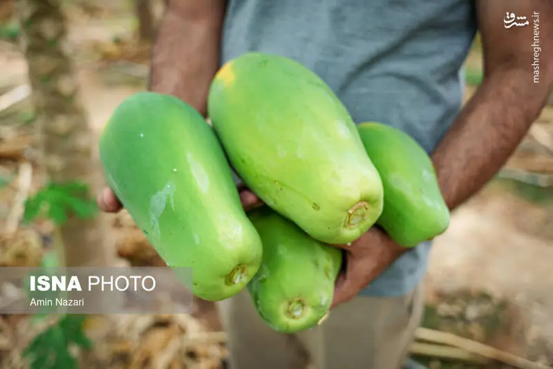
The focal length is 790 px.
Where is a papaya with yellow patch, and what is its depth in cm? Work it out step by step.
Position in the image: (295, 145)
Edge pixels: (227, 62), (364, 231)
Apparent span = √((364 - 227)² + (231 - 62)²) = 218 px
True span ≈ 23.3 cm
Distance from the camera = focal length × true span / apparent span = 790 × 23.3 / 218 = 84.4 cm
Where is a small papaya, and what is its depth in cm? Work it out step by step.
Position in the image: (180, 191)
Edge pixels: (126, 98), (238, 291)
Apparent span = √((238 - 126)² + (291 - 98)²) = 223 px
True span ≈ 23.7 cm
Distance from the camera = focal length × true span / apparent span = 790 × 23.7 / 223 = 84.0 cm
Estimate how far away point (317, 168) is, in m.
0.820
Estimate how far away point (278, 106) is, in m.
0.856
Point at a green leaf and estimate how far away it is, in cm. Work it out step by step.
Position in the image: (61, 202)
Edge pixels: (25, 206), (92, 199)
Apparent span = √((92 - 25)² + (206 - 199)²) = 67 px
True span ≈ 10.9 cm
Distance from the camera = focal length × true span / apparent span = 790 × 10.9 / 67 = 128.5 cm
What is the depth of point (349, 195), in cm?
80.9
